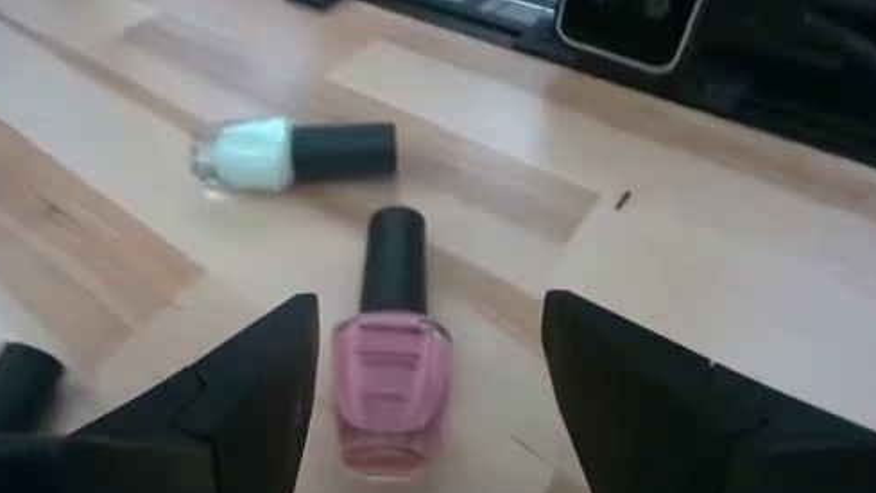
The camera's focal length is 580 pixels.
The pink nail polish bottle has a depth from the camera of 0.119 m.
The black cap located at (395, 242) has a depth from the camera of 0.142 m.
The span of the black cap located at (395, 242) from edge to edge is 0.014 m.
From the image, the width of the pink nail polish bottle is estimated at 0.024 m.
